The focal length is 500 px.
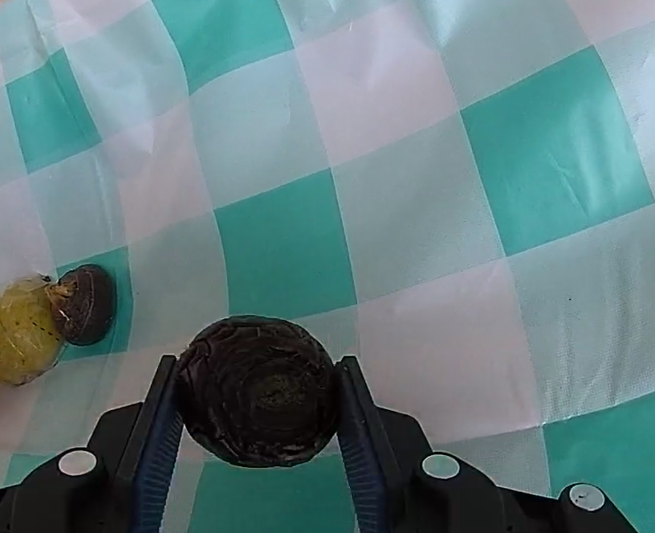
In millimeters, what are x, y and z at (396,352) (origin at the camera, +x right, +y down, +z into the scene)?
(24, 29, 166)

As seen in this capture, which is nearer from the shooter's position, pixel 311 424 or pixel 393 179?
pixel 311 424

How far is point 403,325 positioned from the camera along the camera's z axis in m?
0.17

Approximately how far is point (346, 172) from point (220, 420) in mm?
118

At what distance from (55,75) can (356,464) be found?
0.24 metres

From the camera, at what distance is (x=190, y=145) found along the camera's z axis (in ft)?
0.72

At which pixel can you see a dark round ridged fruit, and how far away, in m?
(258, 400), 0.108 m

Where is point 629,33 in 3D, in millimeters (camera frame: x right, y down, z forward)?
(108, -78, 135)

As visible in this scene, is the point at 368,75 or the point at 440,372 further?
the point at 368,75

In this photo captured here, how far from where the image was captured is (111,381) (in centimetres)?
20.9

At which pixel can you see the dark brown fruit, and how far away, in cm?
[87, 316], 21.5 cm

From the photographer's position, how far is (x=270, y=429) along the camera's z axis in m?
0.11

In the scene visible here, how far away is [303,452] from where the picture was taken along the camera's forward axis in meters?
0.11

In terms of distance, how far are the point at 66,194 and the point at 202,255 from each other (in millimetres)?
96

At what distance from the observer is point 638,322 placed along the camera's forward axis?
131 millimetres

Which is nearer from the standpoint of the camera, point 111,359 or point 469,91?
point 469,91

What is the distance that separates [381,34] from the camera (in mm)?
187

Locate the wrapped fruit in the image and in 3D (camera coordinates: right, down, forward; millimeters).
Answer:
[22, 344], at (-157, 42, 220)

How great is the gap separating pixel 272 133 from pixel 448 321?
0.355ft

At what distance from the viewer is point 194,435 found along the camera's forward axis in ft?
0.36
